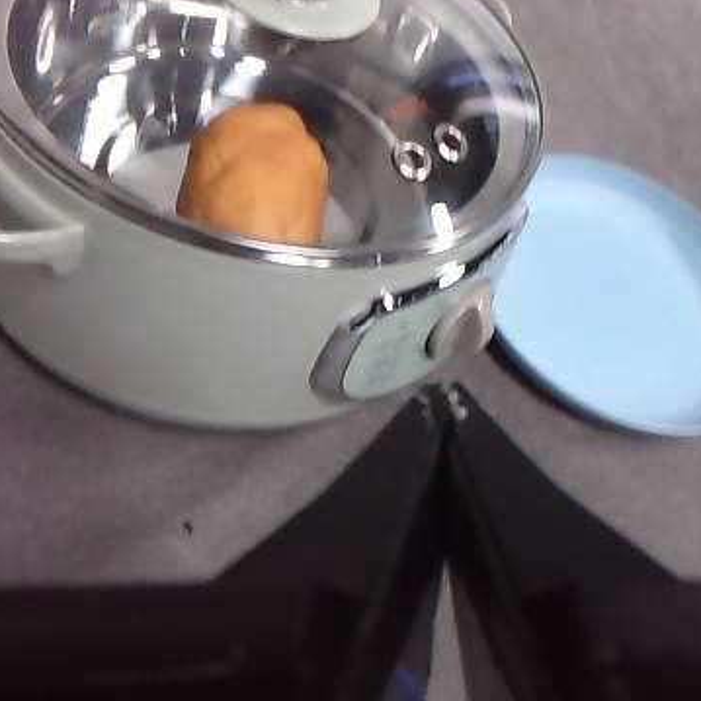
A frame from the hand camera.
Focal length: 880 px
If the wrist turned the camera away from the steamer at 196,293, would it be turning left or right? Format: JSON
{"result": "right"}
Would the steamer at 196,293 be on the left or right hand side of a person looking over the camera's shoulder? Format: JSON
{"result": "left"}
